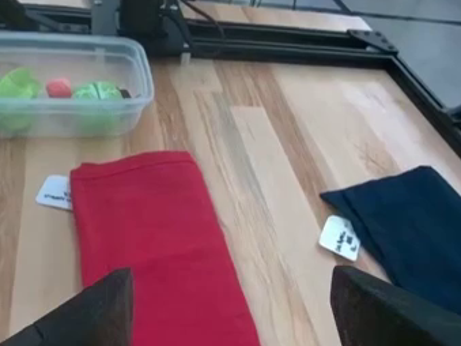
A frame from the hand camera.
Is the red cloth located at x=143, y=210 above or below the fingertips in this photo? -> above
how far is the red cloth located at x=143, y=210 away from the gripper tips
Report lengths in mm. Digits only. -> 270
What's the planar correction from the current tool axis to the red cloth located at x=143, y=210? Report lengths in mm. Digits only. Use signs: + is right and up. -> (-52, -79)
